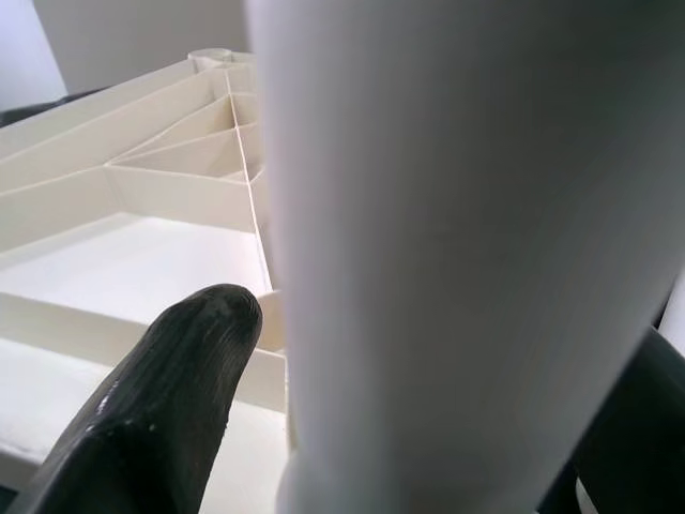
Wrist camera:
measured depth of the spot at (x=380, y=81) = 0.061 m.
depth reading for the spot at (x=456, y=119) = 0.054 m.
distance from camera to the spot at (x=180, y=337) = 0.066 m.
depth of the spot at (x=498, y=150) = 0.053 m.
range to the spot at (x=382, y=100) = 0.061 m.
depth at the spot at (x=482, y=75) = 0.051 m.
